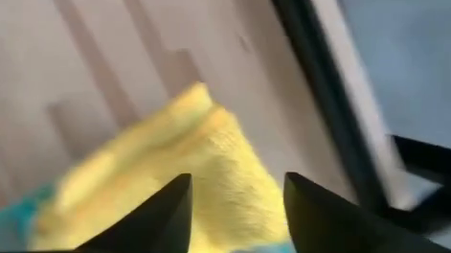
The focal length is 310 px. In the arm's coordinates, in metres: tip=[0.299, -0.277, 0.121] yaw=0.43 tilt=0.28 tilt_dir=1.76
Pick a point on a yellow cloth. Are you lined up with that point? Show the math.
Yellow cloth: at (189, 140)
Where the gripper would land: (221, 155)
Error right in the image ≈ -0.018 m
Error up in the image ≈ 0.008 m
Image right, in the arm's axes = (cos(yaw), sin(yaw)) = (cos(0.43), sin(0.43)) = (0.909, 0.417)
Image up, in the arm's axes = (-sin(yaw), cos(yaw)) = (-0.417, 0.909)
Move = error right * image right + error up * image up = -0.018 * (0.909, 0.417) + 0.008 * (-0.417, 0.909) = (-0.020, 0.000) m
New position = tip + move = (0.299, -0.277) + (-0.020, 0.000) = (0.279, -0.277) m
Length of the move = sqrt((-0.020)^2 + 0.000^2) = 0.02000 m
Lined up (within 0.02 m)? 0.02000 >= 0.02, so no
